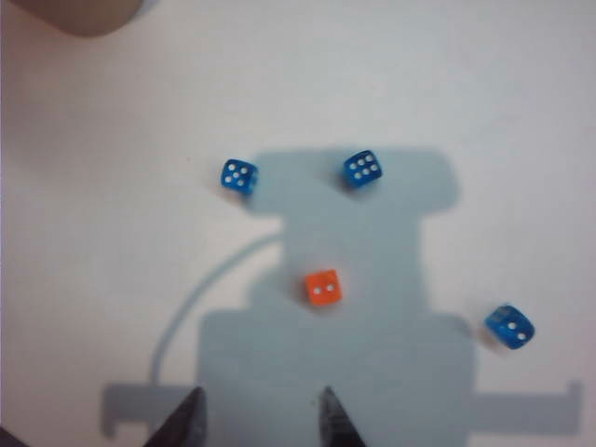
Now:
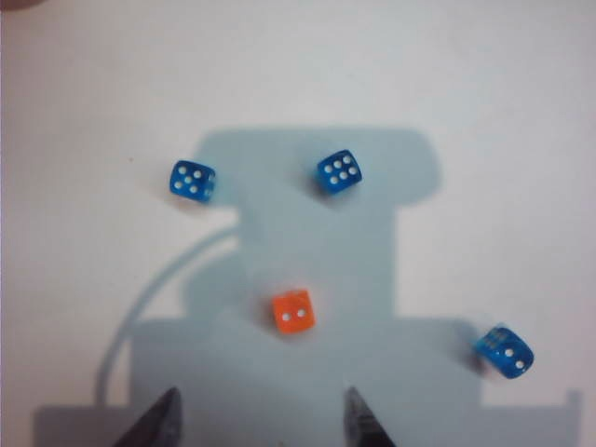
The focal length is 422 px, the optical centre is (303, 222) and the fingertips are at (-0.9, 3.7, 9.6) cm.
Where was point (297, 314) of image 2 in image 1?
[327, 288]
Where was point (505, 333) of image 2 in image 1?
[509, 310]
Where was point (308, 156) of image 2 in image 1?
[336, 158]
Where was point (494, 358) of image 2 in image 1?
[499, 331]
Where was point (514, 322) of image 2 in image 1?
[519, 304]
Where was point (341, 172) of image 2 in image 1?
[364, 169]
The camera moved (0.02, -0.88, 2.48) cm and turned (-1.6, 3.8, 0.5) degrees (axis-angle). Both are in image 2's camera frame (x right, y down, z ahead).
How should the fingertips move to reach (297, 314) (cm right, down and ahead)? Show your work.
Same point in image 1: (327, 288)
Lens distortion: small
With the camera's turn undone = (327, 288) rotated by (1.6, -3.8, -0.5) degrees = (299, 276)
Disparity in y = 276 - 314 = -38 px
Pixels from centre = 276 - 222 = 54 px
Depth = (focal length * move down - pixels from centre * move ahead) / disparity = (422 * (-0.88) - 54 * 2.48) / (-38) = (-371.36 - 133.92) / (-38) = -505.28 / (-38) = 13.3 cm
Right of the camera = (x - centre x) * depth / focal length = (297 - 303) * 13.3 / 422 = -0.2 cm
Down from the camera = (y - centre y) * depth / focal length = (314 - 222) * 13.3 / 422 = 2.9 cm
Offset = (right, down, depth) - fingertips = (-0.2, 2.9, 13.3) - (-0.9, 3.7, 9.6) = (0.7, -0.8, 3.7) cm
If I closed now, would that point be between the fingertips? no
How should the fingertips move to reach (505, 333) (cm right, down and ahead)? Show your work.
Same point in image 1: (509, 310)
Lens distortion: small
With the camera's turn undone = (509, 310) rotated by (1.6, -3.8, -0.5) degrees = (475, 294)
Disparity in y = 294 - 333 = -39 px
Pixels from centre = 294 - 222 = 72 px
Depth = (focal length * move down - pixels from centre * move ahead) / disparity = (422 * (-0.88) - 72 * 2.48) / (-39) = (-371.36 - 178.56) / (-39) = -549.92 / (-39) = 14.1 cm
Right of the camera = (x - centre x) * depth / focal length = (505 - 303) * 14.1 / 422 = 6.7 cm
Down from the camera = (y - centre y) * depth / focal length = (333 - 222) * 14.1 / 422 = 3.7 cm
Offset = (right, down, depth) - fingertips = (6.7, 3.7, 14.1) - (-0.9, 3.7, 9.6) = (7.6, 0.0, 4.5) cm
If I closed now, would that point be between the fingertips? no
